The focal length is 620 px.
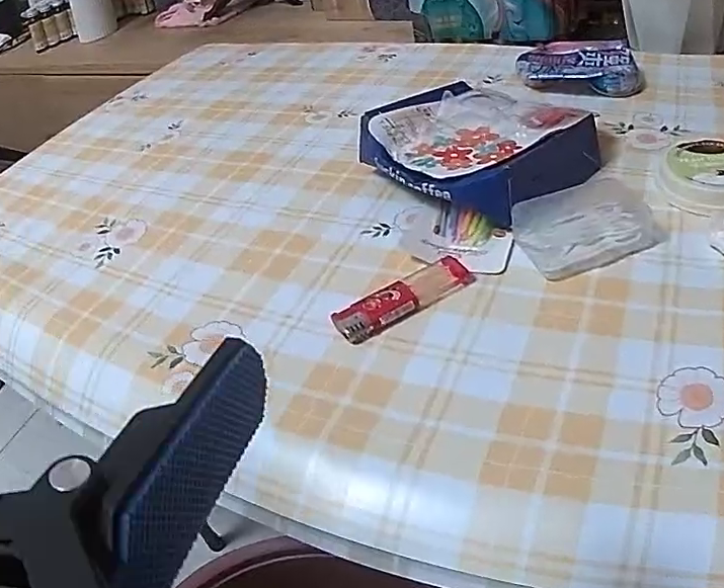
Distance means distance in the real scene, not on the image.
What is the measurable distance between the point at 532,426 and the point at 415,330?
3.64 inches

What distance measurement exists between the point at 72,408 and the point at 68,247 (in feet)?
0.555

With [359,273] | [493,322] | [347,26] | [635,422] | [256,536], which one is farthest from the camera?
[347,26]

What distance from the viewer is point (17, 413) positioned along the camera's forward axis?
1052 mm

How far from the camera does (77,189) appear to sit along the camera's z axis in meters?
0.568

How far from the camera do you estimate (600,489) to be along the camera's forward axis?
9.86 inches

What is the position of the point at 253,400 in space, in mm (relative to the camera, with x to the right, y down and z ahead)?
(-21, 21, 119)

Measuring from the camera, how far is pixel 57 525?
2.88 inches

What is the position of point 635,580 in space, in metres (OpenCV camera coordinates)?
(0.103, 0.125, 0.224)

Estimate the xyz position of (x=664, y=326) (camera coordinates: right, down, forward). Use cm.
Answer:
(16.2, 2.2, 31.2)

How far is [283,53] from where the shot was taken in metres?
0.788

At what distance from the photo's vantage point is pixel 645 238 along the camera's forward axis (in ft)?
1.196

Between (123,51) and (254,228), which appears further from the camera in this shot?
(123,51)

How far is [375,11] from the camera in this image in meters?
0.928

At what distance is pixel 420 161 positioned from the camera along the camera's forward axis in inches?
16.52

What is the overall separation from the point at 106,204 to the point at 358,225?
0.827 ft

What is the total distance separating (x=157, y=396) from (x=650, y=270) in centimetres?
30.0

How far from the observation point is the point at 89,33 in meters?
1.229

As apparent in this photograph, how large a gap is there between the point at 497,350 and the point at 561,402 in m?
0.049

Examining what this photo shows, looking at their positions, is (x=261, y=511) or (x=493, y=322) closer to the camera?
(x=261, y=511)

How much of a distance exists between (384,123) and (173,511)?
0.398 m

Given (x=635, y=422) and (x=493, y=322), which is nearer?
(x=635, y=422)

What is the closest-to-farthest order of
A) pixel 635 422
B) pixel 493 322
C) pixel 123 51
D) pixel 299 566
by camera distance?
1. pixel 635 422
2. pixel 493 322
3. pixel 299 566
4. pixel 123 51
